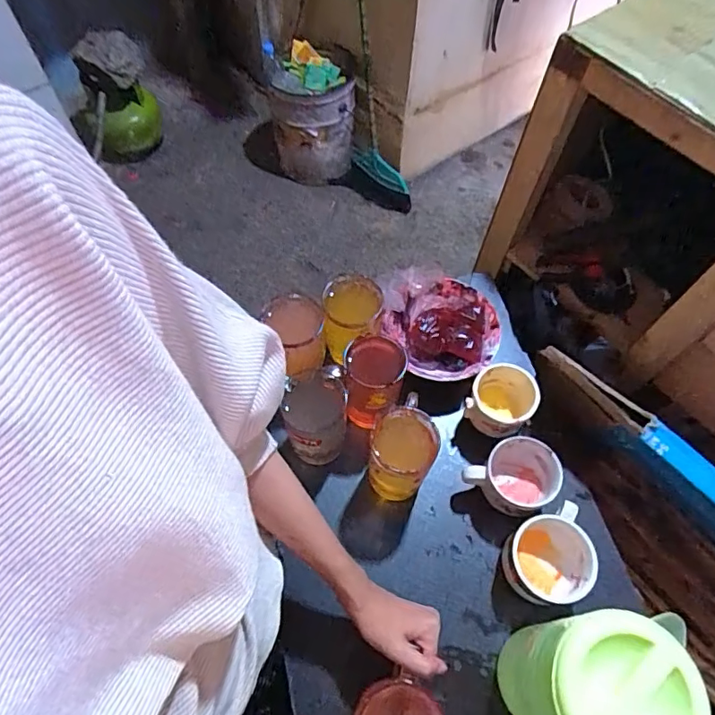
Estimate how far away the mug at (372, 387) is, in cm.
62.9
